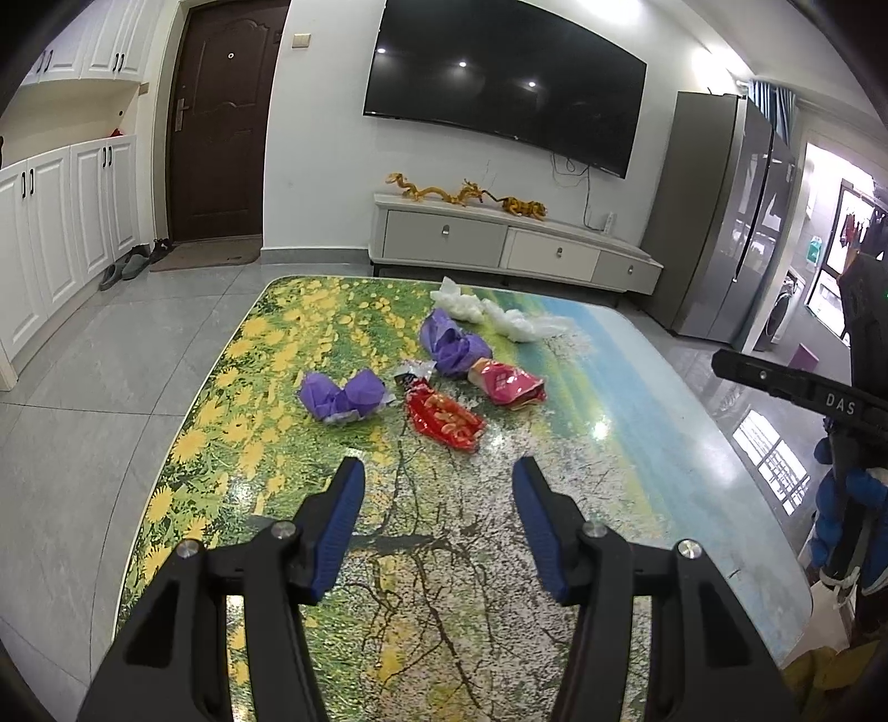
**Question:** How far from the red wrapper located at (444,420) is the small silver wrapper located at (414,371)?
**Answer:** 53 mm

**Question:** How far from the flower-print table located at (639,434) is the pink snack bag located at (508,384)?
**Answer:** 153 mm

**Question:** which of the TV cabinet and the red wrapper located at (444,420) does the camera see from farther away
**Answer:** the TV cabinet

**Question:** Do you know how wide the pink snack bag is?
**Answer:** 38 mm

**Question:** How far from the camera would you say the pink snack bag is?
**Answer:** 294 mm

